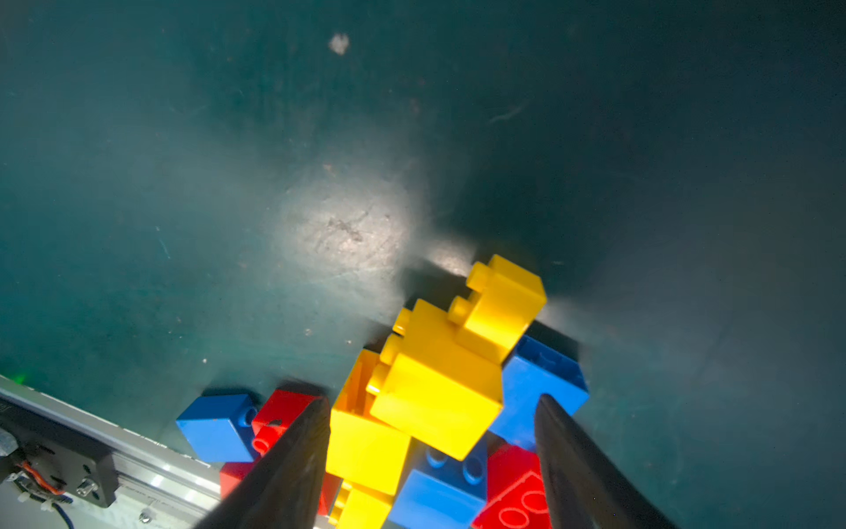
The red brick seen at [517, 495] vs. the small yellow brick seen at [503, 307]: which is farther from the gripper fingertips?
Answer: the red brick
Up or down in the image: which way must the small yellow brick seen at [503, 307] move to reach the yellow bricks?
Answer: down
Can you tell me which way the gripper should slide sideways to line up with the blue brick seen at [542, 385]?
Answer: right
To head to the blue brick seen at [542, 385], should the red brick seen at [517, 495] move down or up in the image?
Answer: up
